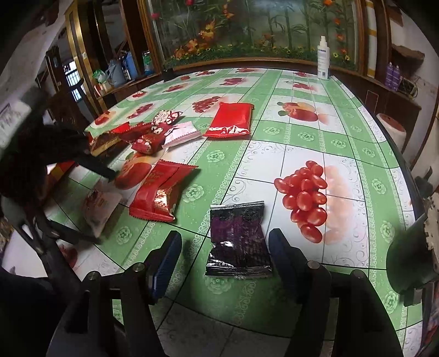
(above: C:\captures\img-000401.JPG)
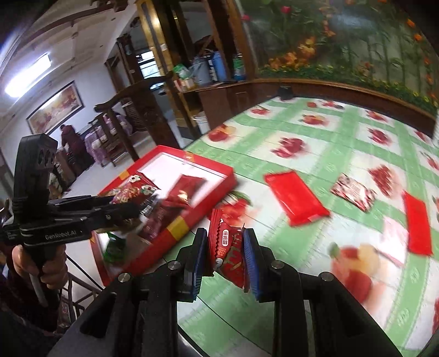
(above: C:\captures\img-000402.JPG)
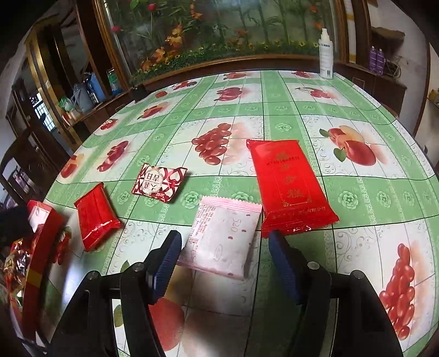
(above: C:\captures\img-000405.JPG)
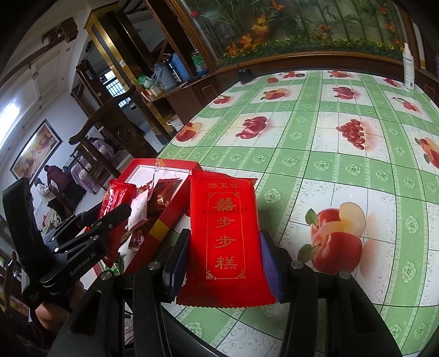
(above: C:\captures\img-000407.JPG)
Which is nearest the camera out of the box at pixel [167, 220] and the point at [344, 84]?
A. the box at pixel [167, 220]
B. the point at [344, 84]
A
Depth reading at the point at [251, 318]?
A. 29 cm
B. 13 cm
B
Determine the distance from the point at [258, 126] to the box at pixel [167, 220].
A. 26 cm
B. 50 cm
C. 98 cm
A
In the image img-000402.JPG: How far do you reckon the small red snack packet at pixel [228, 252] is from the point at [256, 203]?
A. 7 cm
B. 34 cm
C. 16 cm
C
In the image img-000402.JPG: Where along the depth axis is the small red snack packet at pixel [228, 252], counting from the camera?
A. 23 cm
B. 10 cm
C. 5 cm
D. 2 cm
B
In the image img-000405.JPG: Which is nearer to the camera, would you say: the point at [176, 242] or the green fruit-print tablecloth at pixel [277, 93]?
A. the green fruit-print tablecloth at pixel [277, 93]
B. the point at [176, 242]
B
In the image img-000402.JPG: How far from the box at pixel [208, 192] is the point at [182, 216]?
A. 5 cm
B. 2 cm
A
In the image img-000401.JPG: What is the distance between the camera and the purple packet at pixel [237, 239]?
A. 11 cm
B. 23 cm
A
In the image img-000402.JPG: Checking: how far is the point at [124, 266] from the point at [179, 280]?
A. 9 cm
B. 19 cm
B
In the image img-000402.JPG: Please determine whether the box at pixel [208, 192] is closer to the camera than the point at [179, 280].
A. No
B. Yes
A
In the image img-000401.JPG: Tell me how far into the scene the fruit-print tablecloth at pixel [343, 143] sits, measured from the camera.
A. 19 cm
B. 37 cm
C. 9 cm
A
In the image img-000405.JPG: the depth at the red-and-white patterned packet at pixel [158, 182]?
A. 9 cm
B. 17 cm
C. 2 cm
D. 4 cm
B
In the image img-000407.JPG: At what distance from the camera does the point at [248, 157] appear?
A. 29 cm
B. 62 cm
A
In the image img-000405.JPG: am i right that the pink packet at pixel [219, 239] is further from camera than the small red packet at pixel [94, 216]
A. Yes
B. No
B
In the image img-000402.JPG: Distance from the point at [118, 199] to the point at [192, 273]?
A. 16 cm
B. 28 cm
A
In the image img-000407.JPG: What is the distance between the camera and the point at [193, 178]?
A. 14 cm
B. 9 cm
A
